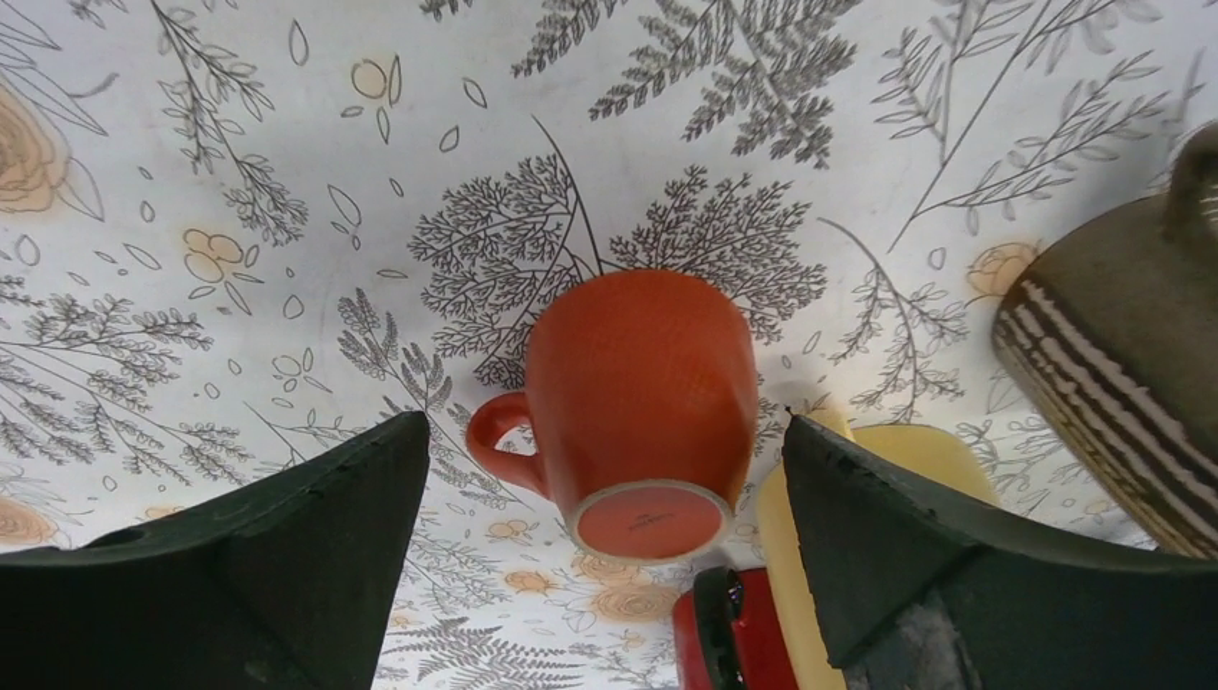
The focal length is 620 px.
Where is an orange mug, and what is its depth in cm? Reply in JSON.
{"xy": [637, 401], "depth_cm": 13.7}
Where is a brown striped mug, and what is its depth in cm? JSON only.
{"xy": [1105, 324], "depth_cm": 13.8}
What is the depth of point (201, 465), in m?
0.21
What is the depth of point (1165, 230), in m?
0.14
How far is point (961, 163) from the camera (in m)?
0.14
